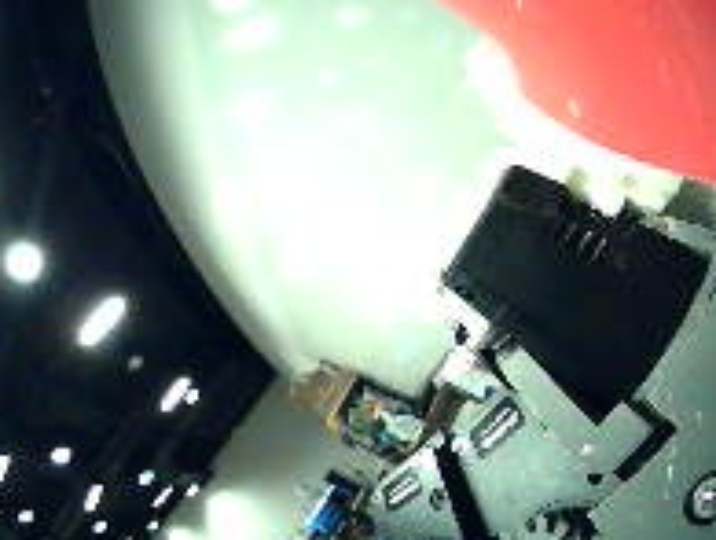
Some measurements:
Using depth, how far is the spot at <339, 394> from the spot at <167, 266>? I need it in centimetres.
roughly 321.9cm

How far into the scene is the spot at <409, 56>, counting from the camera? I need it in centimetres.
I'd estimate 51.8cm.

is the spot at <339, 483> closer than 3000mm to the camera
No.

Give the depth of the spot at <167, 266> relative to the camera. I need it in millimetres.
The depth is 3772mm.

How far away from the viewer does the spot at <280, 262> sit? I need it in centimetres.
I'd estimate 166.6cm.

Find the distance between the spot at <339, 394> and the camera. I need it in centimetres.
Maybe 243.4cm.

